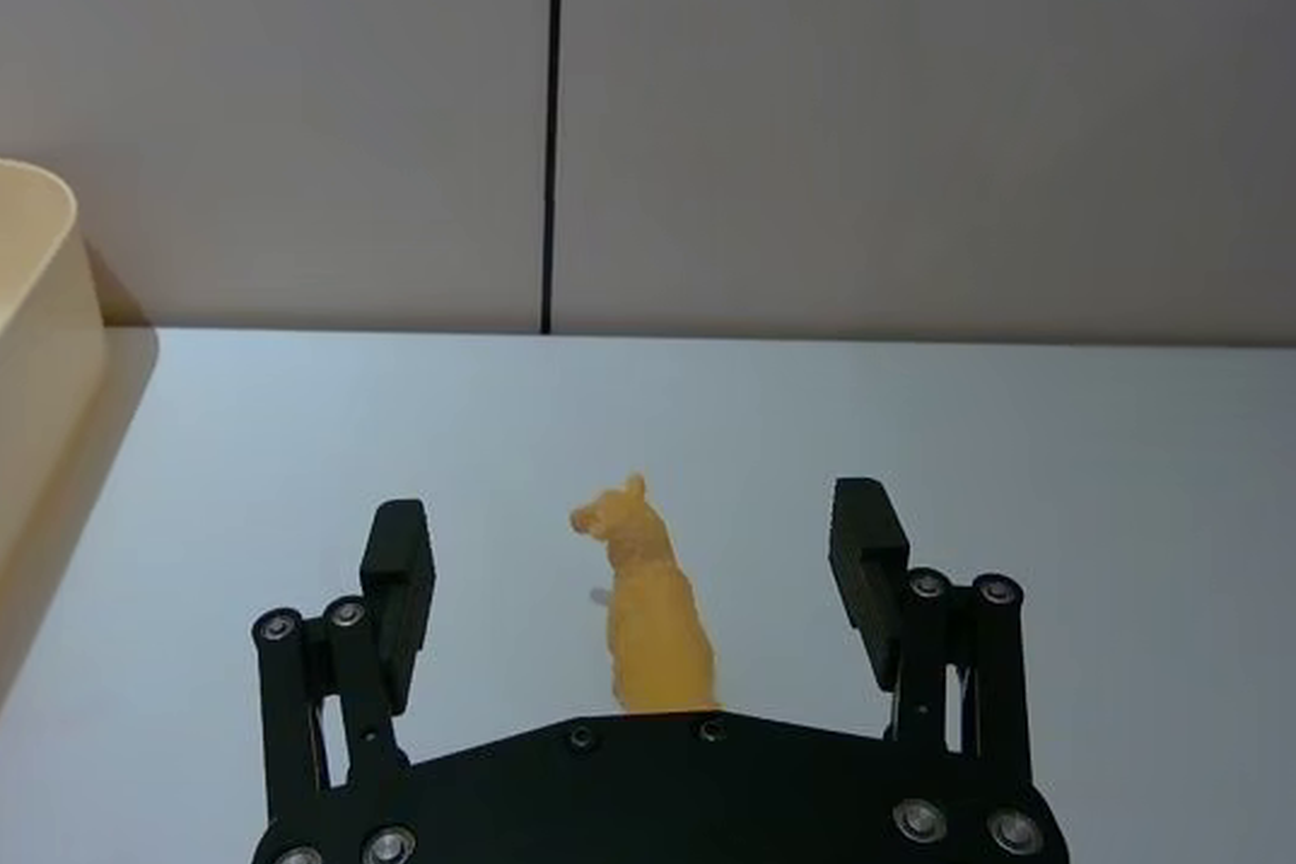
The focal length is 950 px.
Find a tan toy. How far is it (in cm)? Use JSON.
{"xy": [662, 652], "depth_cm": 25.7}
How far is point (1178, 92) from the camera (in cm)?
36.6
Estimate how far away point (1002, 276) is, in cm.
42.6
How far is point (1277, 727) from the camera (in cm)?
31.6
